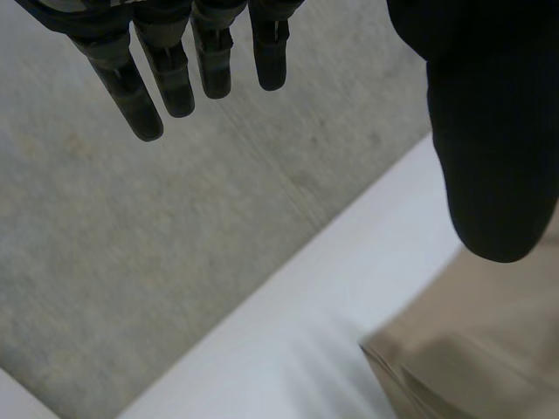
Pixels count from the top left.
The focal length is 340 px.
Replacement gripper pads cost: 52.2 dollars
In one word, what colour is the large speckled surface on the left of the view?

Grey

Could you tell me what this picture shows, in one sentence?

It is a close view past a robot gripper's dark fingers, with a mottled grey area, a broad white band and a tan, cardboard-like object at the lower right.

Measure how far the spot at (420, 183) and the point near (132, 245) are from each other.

50.7 cm

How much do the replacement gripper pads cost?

52.2 dollars

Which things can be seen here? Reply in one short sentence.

Dark gripper fingers, a grey surface, a white surface and something tan or brown are in view.

